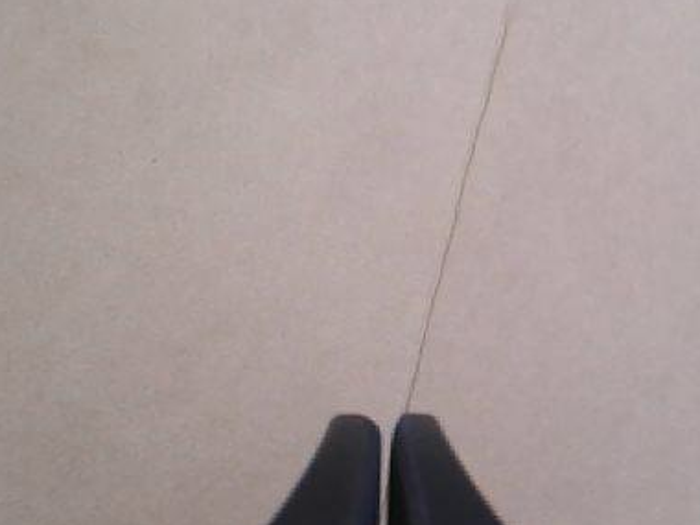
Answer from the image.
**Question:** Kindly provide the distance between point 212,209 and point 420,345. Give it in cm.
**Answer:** About 8.0 cm

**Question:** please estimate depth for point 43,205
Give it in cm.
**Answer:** About 29.5 cm

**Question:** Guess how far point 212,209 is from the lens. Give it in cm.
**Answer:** About 29.6 cm

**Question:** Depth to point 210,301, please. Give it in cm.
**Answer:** About 28.8 cm

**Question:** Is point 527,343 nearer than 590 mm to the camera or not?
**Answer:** Yes

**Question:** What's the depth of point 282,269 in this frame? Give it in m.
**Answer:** About 0.291 m

